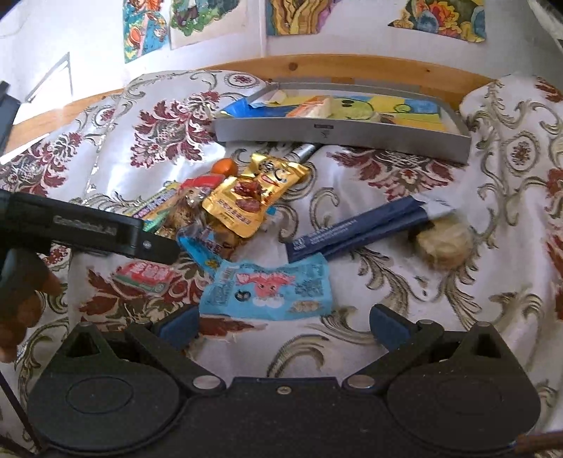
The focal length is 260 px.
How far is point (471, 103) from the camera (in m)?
0.300
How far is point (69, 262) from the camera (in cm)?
18.4
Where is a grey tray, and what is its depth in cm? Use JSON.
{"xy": [338, 132], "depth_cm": 29.1}
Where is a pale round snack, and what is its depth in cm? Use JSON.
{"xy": [445, 241], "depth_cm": 18.4}
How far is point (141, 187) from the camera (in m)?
0.306
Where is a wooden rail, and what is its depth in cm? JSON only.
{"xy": [352, 67], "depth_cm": 43.7}
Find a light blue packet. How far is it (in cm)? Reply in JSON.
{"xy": [267, 292], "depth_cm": 17.7}
